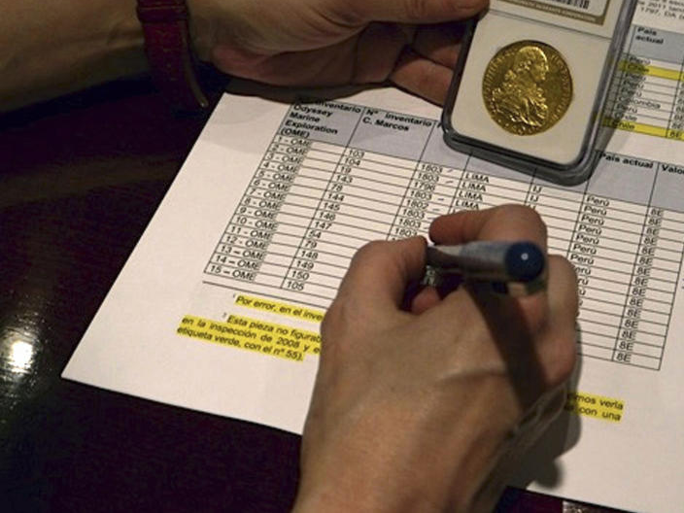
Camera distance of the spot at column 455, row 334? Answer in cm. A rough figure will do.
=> The spot at column 455, row 334 sits about 46 cm away.
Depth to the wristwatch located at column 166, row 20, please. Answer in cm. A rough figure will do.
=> 57 cm.
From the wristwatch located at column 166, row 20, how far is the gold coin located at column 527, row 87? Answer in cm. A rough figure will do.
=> Approximately 14 cm.
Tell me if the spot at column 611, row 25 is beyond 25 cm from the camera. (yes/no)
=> yes
